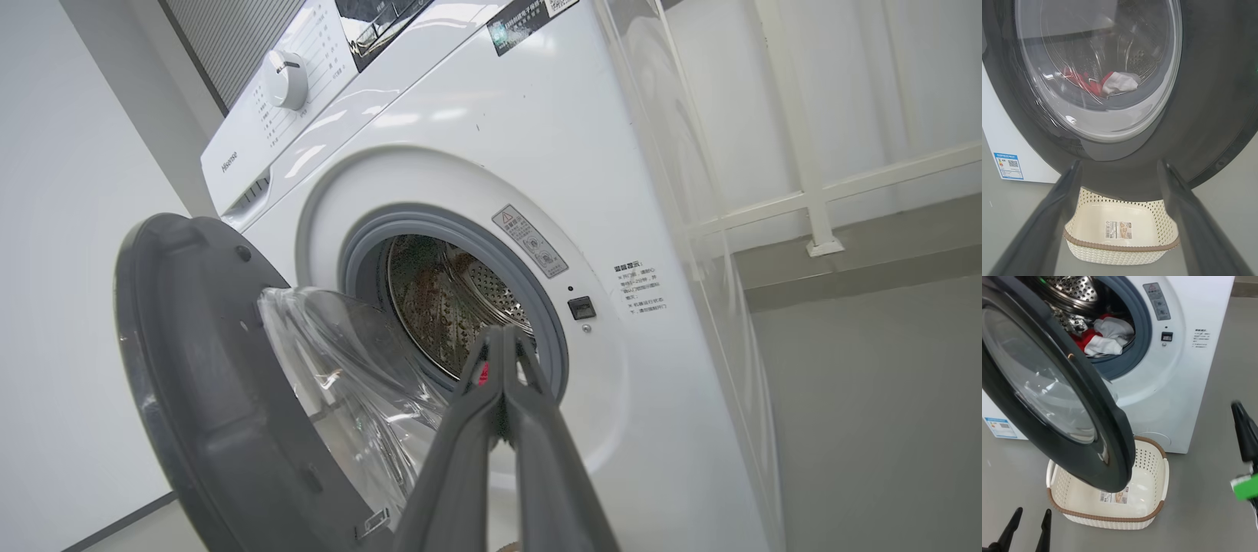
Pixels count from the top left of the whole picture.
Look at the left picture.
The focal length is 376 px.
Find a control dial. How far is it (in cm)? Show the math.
Location: (286, 79)
Edges: (264, 79), (308, 79)
Apparent span = 308 - 264 = 44 px
Actual span ≈ 4.3 cm
Distance = focal length * actual span / apparent span = 376 * 4.3 / 44 = 36.7 cm
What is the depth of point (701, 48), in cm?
103.2
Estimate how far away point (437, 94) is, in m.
0.314
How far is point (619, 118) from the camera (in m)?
0.261
